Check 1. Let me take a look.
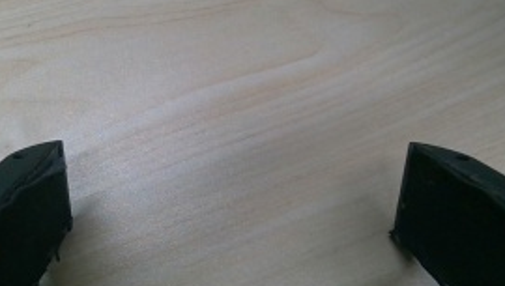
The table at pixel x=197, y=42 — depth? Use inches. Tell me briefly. That's 5.2 inches.
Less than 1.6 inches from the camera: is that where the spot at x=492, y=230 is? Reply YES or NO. NO.
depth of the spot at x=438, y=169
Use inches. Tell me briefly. Estimated at 3.3 inches.
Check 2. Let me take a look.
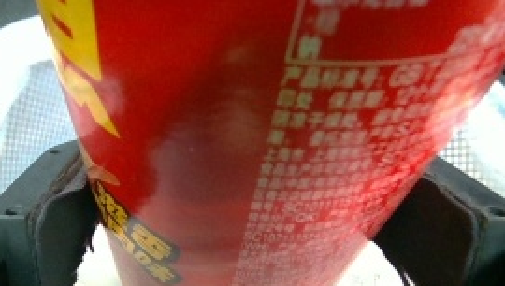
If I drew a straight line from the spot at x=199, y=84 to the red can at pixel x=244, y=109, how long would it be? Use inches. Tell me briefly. They're about 0.2 inches apart.
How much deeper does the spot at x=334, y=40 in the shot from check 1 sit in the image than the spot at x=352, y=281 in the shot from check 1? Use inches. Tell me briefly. 1.4 inches more distance.
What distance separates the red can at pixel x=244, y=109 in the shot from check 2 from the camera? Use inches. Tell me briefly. Approximately 1.8 inches.
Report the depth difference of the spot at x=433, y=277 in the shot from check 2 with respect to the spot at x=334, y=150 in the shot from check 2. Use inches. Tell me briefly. The gap is 1.4 inches.
